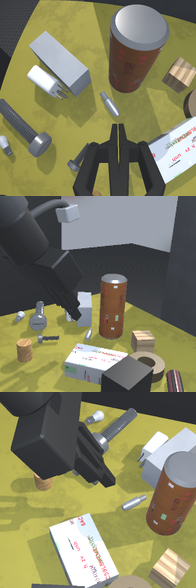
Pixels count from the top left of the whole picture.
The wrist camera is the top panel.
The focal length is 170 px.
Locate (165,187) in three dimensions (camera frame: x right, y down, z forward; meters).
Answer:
(0.100, 0.138, 0.211)

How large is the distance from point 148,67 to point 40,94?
175 millimetres

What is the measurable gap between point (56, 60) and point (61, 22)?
0.402 ft

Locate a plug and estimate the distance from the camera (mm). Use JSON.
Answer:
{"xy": [110, 104], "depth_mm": 236}

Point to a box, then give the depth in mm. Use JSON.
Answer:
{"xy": [179, 148], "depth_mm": 196}

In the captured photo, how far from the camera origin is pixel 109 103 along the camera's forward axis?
9.29 inches

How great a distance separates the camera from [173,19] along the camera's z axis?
284 millimetres

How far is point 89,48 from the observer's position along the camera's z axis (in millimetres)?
274

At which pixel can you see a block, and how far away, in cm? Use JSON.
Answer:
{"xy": [61, 63], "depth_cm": 21.5}

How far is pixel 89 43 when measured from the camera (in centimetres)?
27.6

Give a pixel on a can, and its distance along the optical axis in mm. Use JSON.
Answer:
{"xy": [135, 45], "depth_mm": 125}

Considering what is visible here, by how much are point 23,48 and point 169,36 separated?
0.274 meters

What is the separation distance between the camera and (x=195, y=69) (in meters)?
0.218

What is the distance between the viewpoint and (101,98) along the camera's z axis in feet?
0.825

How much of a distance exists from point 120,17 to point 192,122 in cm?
17.0

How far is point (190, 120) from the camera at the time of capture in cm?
20.5

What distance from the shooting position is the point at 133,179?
8.62 inches

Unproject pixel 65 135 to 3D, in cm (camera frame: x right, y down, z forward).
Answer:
(-4.9, 5.6, 24.0)

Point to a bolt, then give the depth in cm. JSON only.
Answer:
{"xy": [78, 159], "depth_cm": 21.9}
